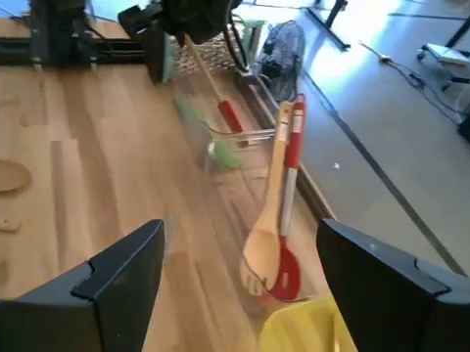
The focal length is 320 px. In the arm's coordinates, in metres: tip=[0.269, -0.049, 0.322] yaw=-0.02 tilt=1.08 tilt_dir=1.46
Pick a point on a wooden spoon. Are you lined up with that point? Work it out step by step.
Wooden spoon: pixel (260, 256)
Spot straight below the gripper: below the image
Offset right in the image ≈ 0.105 m
Offset up in the image ≈ 0.149 m
Image right, in the arm's axes = (cos(yaw), sin(yaw)) = (cos(-0.02), sin(-0.02)) = (1.000, -0.020)
Image up, in the arm's axes = (-sin(yaw), cos(yaw)) = (0.020, 1.000)
Move = offset right × image right + offset up × image up = 0.105 × (1.000, -0.020) + 0.149 × (0.020, 1.000) = (0.108, 0.147) m
New position = tip + move = (0.269, -0.049) + (0.108, 0.147) = (0.377, 0.098) m
Distance to move = √(0.108² + 0.147²) = 0.182 m
Lined up (within 0.02 m)? 0.182 ≥ 0.02, so no
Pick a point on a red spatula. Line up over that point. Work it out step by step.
Red spatula: pixel (288, 186)
Spot straight below the gripper: below the image
Offset right in the image ≈ 0.147 m
Offset up in the image ≈ 0.250 m
Image right, in the arm's axes = (cos(yaw), sin(yaw)) = (cos(-0.02), sin(-0.02)) = (1.000, -0.020)
Image up, in the arm's axes = (-sin(yaw), cos(yaw)) = (0.020, 1.000)
Move = offset right × image right + offset up × image up = 0.147 × (1.000, -0.020) + 0.250 × (0.020, 1.000) = (0.152, 0.247) m
New position = tip + move = (0.269, -0.049) + (0.152, 0.247) = (0.421, 0.198) m
Distance to move = √(0.152² + 0.247²) = 0.290 m
Lined up already (within 0.02 m)? 0.290 ≥ 0.02, so no
